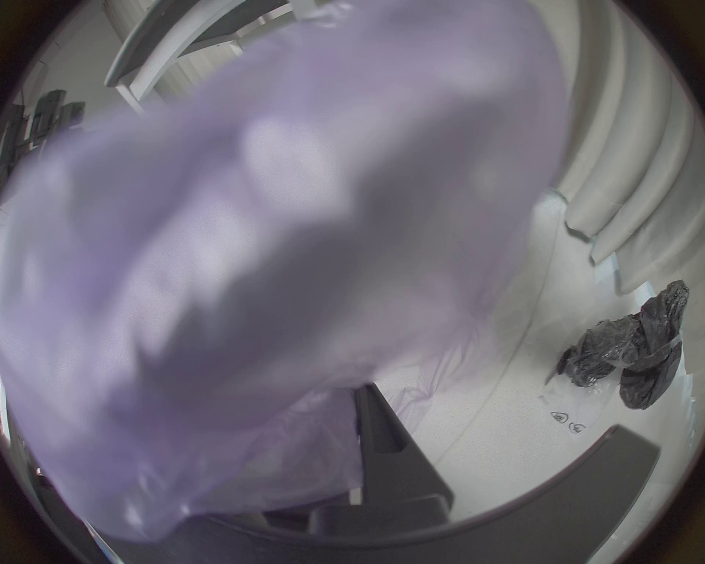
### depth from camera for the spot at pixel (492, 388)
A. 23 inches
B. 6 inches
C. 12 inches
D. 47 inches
B

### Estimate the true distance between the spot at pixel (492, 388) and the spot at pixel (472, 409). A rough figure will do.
1 inch

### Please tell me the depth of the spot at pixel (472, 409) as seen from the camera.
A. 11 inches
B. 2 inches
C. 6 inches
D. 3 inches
C

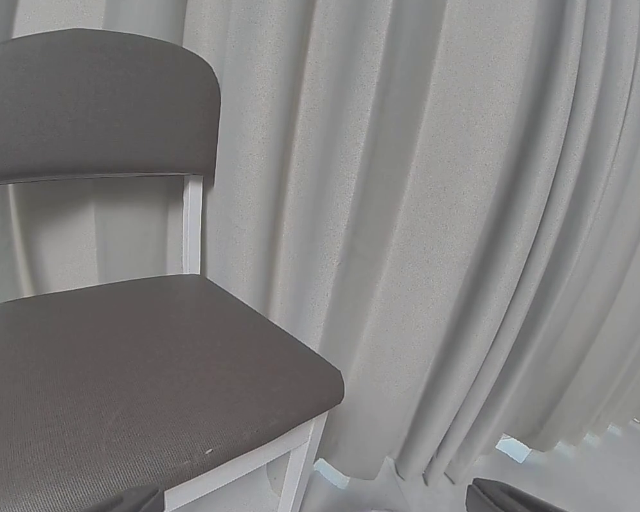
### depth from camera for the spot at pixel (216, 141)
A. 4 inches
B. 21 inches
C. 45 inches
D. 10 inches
B

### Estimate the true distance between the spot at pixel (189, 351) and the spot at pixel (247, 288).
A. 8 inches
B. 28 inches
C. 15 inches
A

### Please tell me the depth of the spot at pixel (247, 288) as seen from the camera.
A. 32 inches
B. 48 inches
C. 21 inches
C

